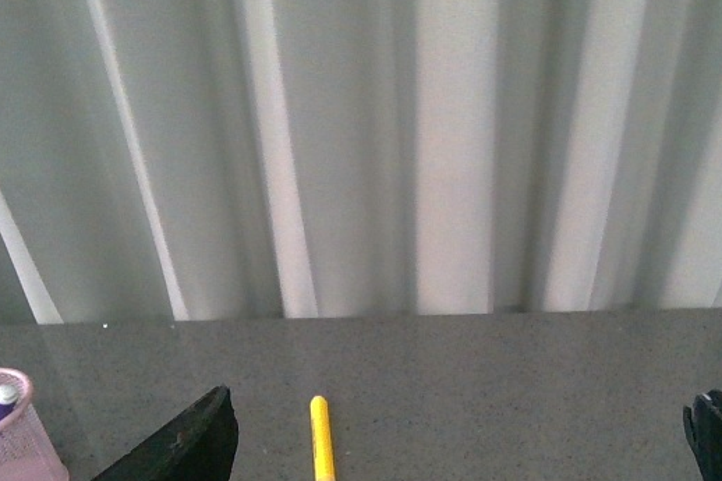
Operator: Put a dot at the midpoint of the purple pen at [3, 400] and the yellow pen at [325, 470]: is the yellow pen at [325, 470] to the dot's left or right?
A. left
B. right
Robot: B
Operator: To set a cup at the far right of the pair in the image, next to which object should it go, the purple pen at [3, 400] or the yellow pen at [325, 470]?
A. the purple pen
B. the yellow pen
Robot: B
